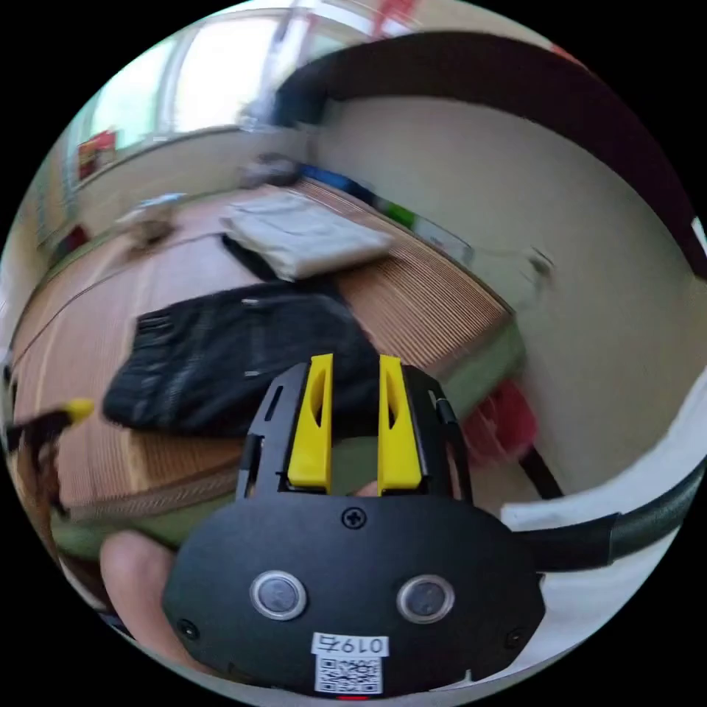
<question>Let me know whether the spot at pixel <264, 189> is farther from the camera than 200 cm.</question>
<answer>No.</answer>
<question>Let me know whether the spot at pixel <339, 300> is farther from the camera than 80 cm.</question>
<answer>No.</answer>
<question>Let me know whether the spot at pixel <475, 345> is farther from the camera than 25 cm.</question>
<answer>Yes.</answer>
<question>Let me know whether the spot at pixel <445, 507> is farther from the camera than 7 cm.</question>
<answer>No.</answer>
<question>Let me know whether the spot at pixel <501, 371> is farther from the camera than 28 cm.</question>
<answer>Yes.</answer>
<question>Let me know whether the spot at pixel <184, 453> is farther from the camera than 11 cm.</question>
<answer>Yes.</answer>
